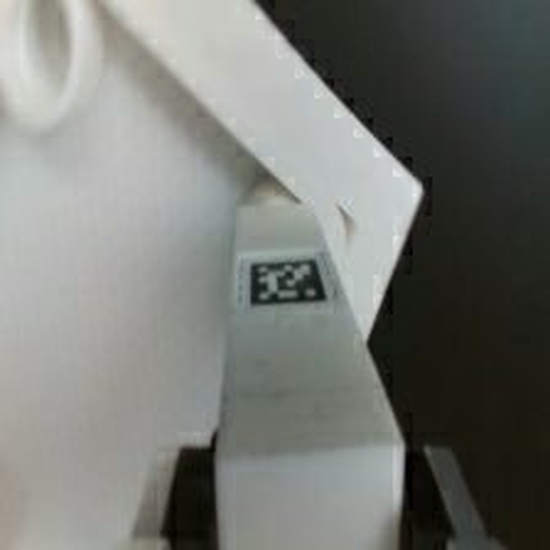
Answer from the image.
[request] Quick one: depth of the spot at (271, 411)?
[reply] Roughly 0.072 metres.
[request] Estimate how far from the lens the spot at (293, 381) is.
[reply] Roughly 0.078 metres.
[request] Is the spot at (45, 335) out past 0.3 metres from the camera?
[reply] No.
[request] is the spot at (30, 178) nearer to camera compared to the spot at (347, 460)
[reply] No.
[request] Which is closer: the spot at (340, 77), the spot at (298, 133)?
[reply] The spot at (298, 133).
